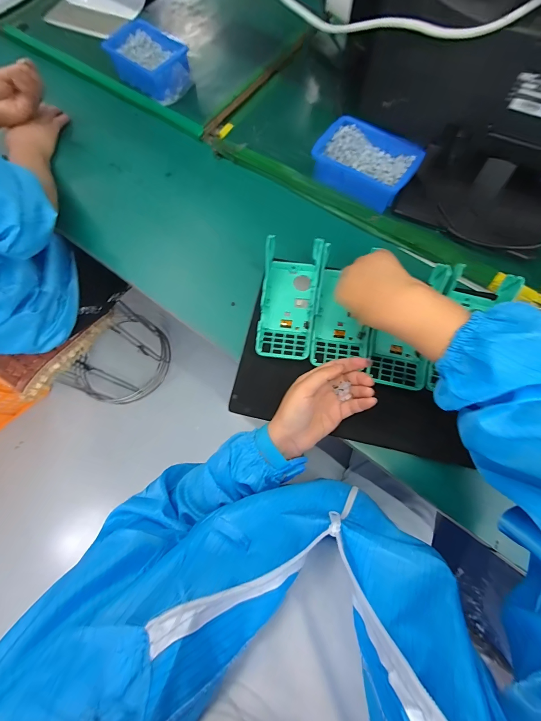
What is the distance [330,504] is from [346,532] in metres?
0.061

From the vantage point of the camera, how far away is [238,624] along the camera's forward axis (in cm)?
20.3

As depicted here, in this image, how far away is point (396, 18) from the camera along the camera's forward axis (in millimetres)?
355

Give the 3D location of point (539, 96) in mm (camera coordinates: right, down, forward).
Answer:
(303, -297, 340)

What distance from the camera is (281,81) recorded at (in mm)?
589

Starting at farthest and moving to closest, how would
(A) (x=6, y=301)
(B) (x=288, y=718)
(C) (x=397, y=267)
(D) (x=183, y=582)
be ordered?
1. (A) (x=6, y=301)
2. (C) (x=397, y=267)
3. (D) (x=183, y=582)
4. (B) (x=288, y=718)

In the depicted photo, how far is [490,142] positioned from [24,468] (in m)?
1.567

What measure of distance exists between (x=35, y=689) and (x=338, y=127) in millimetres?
674

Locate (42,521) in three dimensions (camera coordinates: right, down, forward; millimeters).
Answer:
(-837, 589, 1109)

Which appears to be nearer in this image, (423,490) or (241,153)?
(423,490)

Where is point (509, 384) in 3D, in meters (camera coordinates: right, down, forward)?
(0.175, 0.018, 0.221)

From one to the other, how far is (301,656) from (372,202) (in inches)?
21.66

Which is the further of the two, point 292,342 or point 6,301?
point 6,301

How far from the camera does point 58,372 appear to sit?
0.722 m

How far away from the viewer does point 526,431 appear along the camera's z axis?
23.0cm

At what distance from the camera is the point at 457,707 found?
172mm

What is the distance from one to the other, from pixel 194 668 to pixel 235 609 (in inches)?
1.41

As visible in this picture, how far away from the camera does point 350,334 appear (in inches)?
17.00

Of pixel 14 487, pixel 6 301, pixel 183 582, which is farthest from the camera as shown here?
pixel 14 487

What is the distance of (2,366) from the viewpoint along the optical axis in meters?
0.680

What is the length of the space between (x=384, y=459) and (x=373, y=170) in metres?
0.444

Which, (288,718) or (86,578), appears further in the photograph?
(86,578)

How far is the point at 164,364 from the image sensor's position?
1.160 metres
